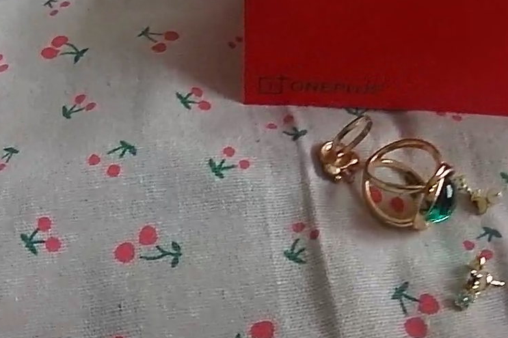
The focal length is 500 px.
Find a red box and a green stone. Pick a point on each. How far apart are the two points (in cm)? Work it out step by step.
Red box: pixel (333, 33), depth ~ 14.4 cm
Green stone: pixel (443, 205), depth ~ 14.9 cm
Difference in the image plane ~ 6.2 cm
Depth difference = 14.9 - 14.4 = 0.5 cm
Straight-line distance = sqrt(difference in the image plane**2 + depth difference**2) = sqrt(6.2**2 + 0.5**2) = 6.2 cm
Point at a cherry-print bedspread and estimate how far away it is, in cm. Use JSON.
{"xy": [25, 175], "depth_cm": 13.8}
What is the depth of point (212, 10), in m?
0.185
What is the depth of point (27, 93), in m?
0.152
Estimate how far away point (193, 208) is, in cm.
14.2
